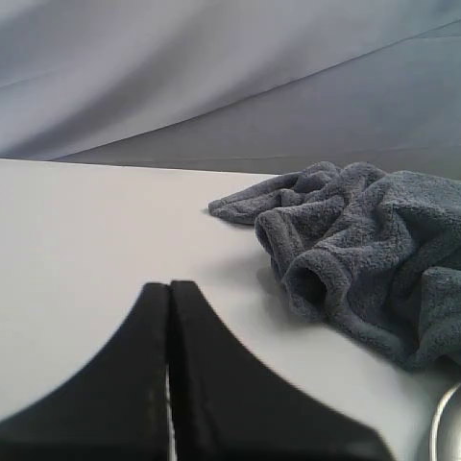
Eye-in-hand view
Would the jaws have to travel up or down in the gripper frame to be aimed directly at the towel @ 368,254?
down
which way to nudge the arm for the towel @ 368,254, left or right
right
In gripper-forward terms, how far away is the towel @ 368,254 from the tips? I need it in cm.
21.5 cm
